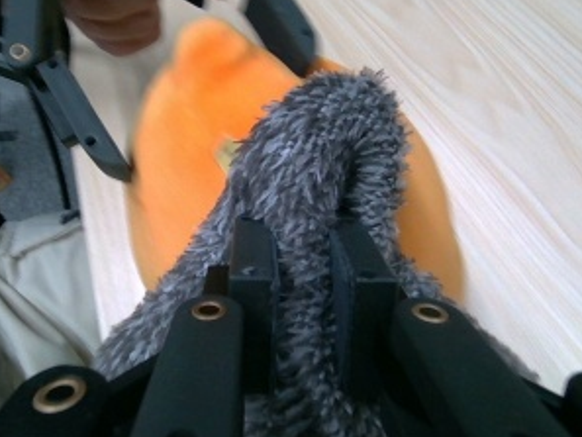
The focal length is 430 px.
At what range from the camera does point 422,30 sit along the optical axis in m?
0.291

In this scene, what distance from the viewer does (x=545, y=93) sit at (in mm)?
257

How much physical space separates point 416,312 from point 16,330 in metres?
0.315

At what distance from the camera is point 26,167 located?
1116 mm

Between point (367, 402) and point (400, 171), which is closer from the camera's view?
point (367, 402)

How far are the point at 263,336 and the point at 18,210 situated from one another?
1.206 m

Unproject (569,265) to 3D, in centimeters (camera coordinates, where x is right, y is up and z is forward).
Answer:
(12.6, -2.1, 20.6)

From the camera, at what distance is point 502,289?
0.663 feet

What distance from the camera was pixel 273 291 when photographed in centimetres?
7.2

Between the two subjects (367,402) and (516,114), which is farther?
(516,114)

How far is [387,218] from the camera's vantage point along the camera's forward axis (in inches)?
3.90

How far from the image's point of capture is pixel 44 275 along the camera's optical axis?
1.069ft

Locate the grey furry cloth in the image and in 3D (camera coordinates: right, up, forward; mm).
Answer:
(328, 173), at (8, 9, 90)

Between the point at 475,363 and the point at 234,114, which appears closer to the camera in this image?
the point at 475,363

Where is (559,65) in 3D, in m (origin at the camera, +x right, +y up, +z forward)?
(0.159, 0.091, 0.266)

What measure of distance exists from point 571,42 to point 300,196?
272mm

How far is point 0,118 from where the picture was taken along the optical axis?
3.984 feet

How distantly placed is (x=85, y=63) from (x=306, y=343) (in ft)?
0.992
